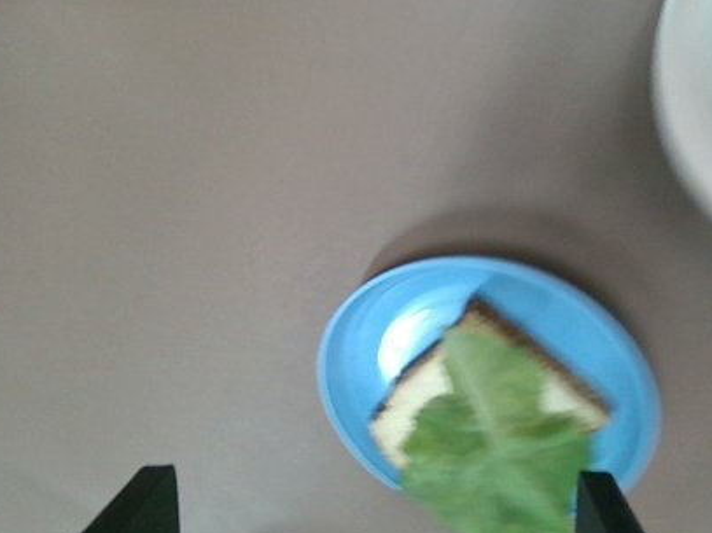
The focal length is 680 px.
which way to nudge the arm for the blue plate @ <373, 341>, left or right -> left
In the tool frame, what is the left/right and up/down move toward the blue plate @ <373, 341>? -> 20 millimetres left; 32 millimetres down
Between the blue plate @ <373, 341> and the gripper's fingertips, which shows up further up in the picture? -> the blue plate @ <373, 341>
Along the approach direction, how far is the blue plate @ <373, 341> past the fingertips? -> 249 millimetres
